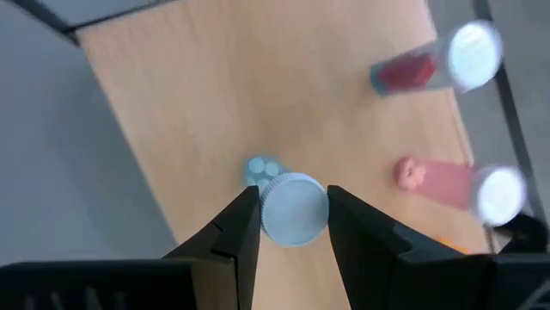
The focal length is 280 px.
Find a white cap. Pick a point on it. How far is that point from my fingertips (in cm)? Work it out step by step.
Where the fingertips would meet: pixel (300, 202), depth ≈ 10.9 cm
White cap: pixel (293, 207), depth ≈ 9.9 cm
Forward = object depth - fingertip depth = 9.9 - 10.9 = -1.0 cm
Right of the fingertips ≈ -0.3 cm
Down from the fingertips ≈ 0.0 cm
Total distance = √(forward² + right² + down²) = √((-1.0)² + (-0.3)² + 0.0²) = 1.0 cm
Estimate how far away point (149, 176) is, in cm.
14.8
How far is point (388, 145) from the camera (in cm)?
17.8
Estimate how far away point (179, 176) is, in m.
0.152
